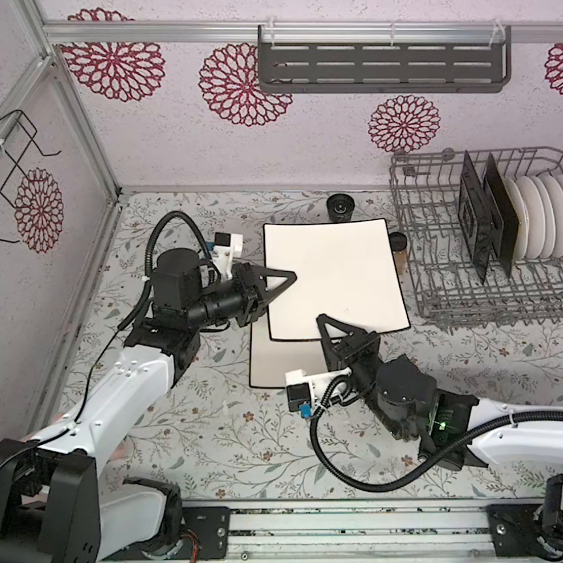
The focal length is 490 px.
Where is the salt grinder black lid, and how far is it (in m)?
(336, 201), 1.044 m
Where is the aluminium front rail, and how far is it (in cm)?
(210, 533), 74.8 cm
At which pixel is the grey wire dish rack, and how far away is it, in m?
(510, 237), 0.950 m
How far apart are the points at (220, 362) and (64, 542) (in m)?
0.539
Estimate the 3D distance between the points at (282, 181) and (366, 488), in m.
0.803
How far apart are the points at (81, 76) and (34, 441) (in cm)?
83.3
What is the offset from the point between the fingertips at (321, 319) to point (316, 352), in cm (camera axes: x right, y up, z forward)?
-0.9, -4.3, -3.0
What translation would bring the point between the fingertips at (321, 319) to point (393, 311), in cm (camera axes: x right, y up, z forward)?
10.8, 1.5, -1.1
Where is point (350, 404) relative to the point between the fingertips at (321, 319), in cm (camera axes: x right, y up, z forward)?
3.8, -9.5, -10.3
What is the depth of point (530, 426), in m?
0.525
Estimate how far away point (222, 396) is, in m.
0.898
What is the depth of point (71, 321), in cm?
104.4
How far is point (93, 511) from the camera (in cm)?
44.1
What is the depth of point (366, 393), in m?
0.648
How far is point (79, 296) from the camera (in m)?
1.092
